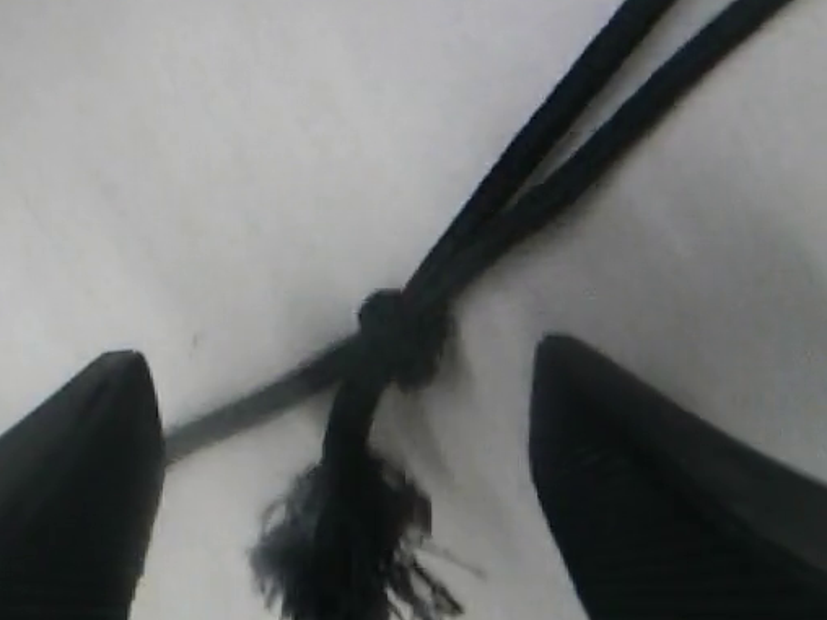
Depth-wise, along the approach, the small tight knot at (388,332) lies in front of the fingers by 4.3 centimetres.
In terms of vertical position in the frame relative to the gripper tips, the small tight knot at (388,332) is further up.
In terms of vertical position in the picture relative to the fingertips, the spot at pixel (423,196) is further up.
